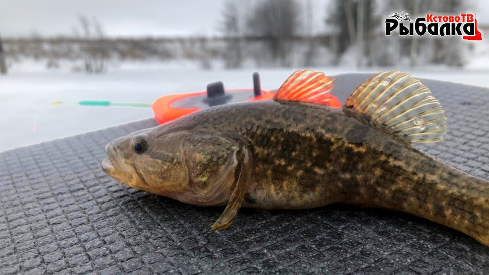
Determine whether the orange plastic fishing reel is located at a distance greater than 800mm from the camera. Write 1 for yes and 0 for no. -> 0
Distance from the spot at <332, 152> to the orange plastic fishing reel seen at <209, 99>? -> 160mm
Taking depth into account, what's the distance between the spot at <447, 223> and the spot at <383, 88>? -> 53mm
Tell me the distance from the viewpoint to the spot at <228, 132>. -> 208mm
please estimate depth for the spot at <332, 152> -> 200mm
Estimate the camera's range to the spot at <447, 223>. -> 190mm
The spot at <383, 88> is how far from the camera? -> 204mm
